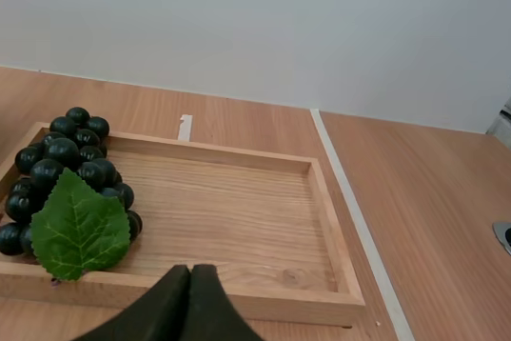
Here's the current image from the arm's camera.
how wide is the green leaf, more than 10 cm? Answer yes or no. No
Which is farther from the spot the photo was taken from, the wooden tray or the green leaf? The more distant is the wooden tray.
